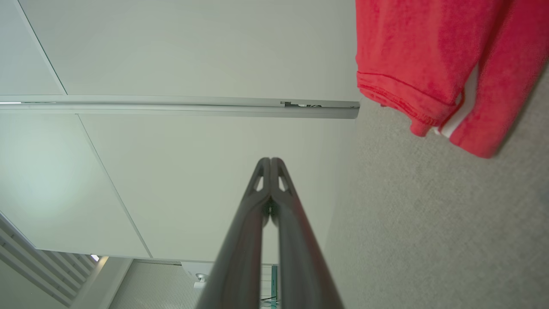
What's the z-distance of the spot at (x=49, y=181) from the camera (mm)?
990 mm.

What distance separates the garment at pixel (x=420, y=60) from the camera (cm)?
14.9 cm.

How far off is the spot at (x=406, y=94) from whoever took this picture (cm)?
16.2 cm.

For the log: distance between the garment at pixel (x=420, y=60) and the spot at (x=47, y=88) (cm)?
109.7 cm.

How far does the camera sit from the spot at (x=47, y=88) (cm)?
72.2 cm.

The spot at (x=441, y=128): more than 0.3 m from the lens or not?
No.

